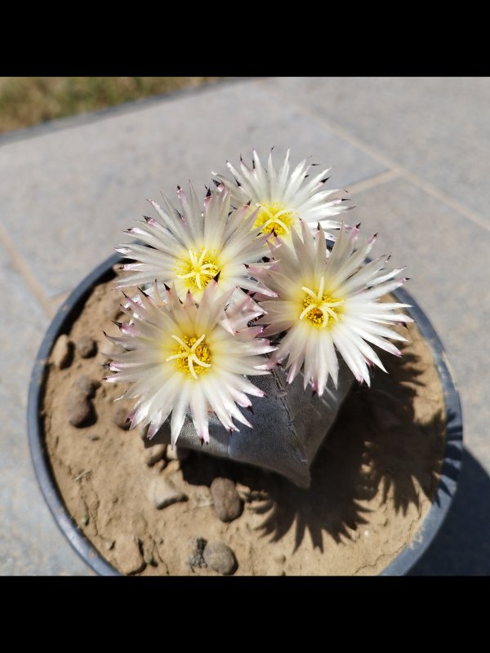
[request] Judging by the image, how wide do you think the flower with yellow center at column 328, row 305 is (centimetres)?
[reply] 4.8
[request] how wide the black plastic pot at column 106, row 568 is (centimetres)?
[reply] 16.5
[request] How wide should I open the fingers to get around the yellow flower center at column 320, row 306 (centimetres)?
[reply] 1.3
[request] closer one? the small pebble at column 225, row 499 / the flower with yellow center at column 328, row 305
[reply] flower with yellow center
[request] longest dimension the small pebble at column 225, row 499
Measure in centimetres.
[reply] 1.7
